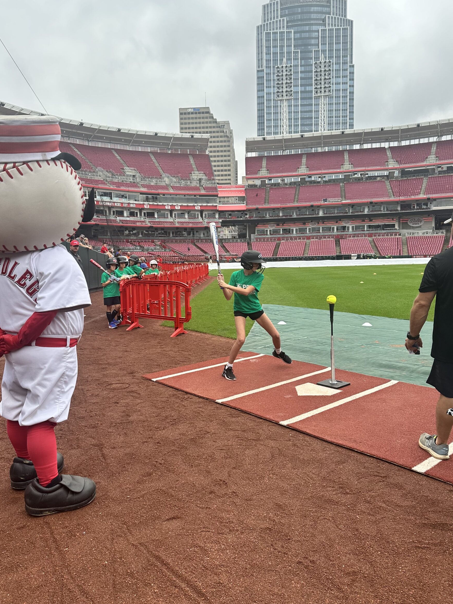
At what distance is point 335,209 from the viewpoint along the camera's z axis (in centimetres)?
6696

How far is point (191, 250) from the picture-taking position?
203 feet

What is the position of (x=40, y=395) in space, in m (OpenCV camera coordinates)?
(-1.33, 0.67, 2.85)

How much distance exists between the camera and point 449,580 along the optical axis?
233cm

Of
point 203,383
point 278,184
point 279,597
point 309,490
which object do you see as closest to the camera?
point 279,597

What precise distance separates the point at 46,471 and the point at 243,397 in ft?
9.86

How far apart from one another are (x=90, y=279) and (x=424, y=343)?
59.9 ft

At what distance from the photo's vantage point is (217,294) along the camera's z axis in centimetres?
1993

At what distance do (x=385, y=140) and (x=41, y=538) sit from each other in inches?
3161

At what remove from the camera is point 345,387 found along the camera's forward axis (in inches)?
231

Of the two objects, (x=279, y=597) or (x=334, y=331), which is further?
(x=334, y=331)

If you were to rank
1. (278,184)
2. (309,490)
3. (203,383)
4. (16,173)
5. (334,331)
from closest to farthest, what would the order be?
(16,173) → (309,490) → (203,383) → (334,331) → (278,184)

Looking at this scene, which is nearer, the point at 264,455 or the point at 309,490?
the point at 309,490

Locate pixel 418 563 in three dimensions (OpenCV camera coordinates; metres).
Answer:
(1.18, 1.61, 2.47)

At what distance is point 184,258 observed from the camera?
55.2m

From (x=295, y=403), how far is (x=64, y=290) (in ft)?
11.4

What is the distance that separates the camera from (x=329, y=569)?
7.93 feet

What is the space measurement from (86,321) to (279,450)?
10163 mm

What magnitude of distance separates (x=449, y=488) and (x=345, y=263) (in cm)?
4310

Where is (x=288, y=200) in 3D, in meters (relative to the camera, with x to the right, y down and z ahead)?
(10.31, -16.87, 67.39)

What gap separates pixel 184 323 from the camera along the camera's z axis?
11.5m

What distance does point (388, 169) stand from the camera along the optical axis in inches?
2655

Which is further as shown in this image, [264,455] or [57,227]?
[264,455]
